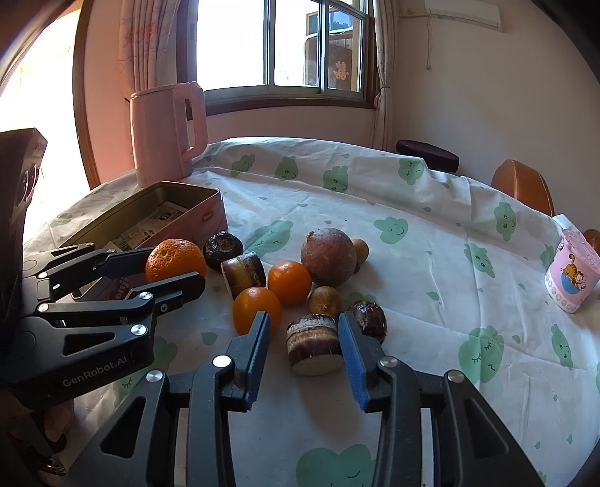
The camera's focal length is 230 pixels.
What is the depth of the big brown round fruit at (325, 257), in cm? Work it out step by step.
Physical size ≈ 4.5 cm
Edges: (300, 257), (356, 257)
Size in the image = 356 − 300 = 56 px
Distance = focal length × physical size / size in the image = 230 × 4.5 / 56 = 18.5 cm
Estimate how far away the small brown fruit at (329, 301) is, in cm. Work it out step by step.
Physical size ≈ 2.5 cm
Edges: (309, 297), (343, 305)
Size in the image = √((343 − 309)² + (305 − 297)²) = 35 px
Distance = focal length × physical size / size in the image = 230 × 2.5 / 35 = 16.4 cm
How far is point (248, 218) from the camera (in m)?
0.287
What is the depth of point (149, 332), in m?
0.082
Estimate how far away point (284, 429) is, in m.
0.108
